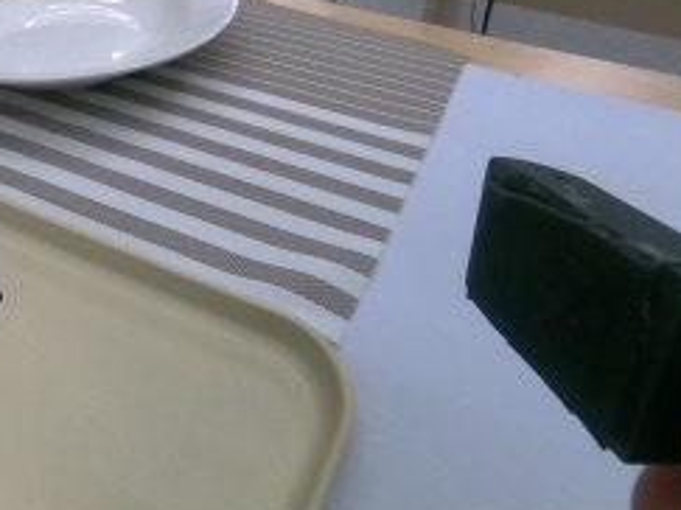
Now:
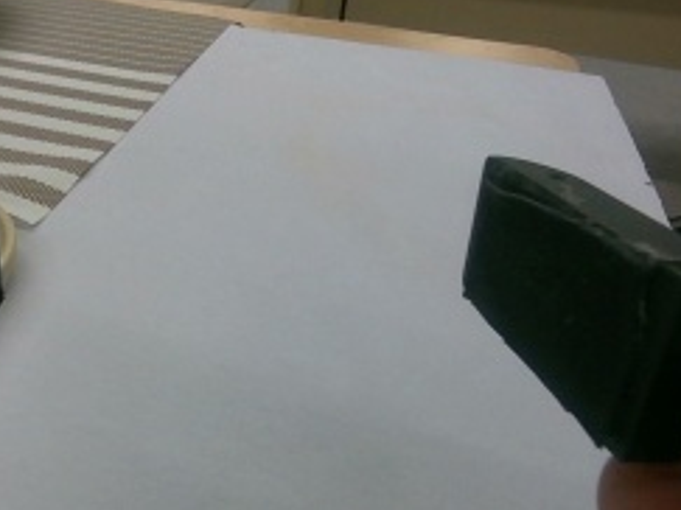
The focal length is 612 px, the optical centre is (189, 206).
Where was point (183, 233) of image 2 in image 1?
[510, 375]
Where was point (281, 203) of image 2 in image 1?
hidden
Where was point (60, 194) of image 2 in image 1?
[352, 301]
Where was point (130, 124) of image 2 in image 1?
[399, 203]
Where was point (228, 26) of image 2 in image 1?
[463, 65]
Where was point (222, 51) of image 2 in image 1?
[473, 103]
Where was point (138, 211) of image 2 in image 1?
[450, 336]
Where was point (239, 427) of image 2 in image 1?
out of view
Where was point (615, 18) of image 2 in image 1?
out of view
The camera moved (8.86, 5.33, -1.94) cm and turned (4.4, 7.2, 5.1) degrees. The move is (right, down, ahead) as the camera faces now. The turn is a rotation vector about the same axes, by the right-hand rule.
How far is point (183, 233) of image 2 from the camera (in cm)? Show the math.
In image 1: (510, 375)
Lens distortion: small
Without the rotation = (510, 375) rotated by (-4.4, -7.2, -5.1) degrees = (438, 390)
Disparity in x = 438 − 183 = 255 px
Pixels from centre = 438 − 189 = 249 px
Depth = (focal length × move right − pixels from centre × move ahead) ÷ disparity = (612 × 8.86 − 249 × (-1.94)) ÷ 255 = (5422.32 − (-483.06)) ÷ 255 = 5905.38 ÷ 255 = 23.2 cm
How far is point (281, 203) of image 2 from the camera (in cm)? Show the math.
In image 1: hidden, so can't triangulate
Depth by eye ≈ 24.5 cm
